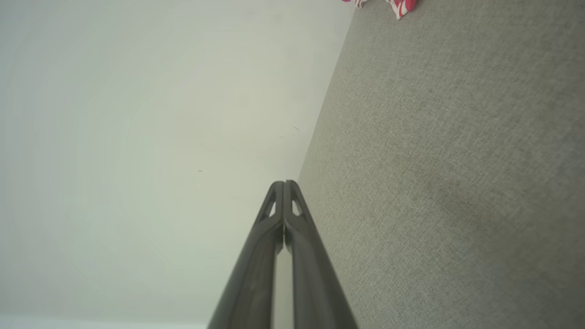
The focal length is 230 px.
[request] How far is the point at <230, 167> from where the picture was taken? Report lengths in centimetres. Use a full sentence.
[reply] The scene depth at the point at <230, 167> is 64.1 cm.
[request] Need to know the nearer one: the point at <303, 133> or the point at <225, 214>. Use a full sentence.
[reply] For the point at <303, 133> versus the point at <225, 214>, closer to the camera is the point at <303, 133>.
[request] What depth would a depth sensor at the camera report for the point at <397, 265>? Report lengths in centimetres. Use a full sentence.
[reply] The depth of the point at <397, 265> is 18.8 cm.
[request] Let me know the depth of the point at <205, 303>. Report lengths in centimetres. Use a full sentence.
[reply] The scene depth at the point at <205, 303> is 91.8 cm.
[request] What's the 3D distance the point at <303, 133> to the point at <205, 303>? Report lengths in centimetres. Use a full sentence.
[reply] distance from the point at <303, 133> to the point at <205, 303> is roughly 80.9 cm
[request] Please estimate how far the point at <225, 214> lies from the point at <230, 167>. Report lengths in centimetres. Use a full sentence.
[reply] The actual distance between the point at <225, 214> and the point at <230, 167> is close to 16.4 cm.
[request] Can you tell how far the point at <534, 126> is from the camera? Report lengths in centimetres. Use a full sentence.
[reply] From the viewpoint of this photo, the point at <534, 126> is 11.4 cm away.
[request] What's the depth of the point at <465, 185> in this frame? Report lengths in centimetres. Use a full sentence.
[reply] Along the camera's viewing axis, the point at <465, 185> is 14.5 cm out.
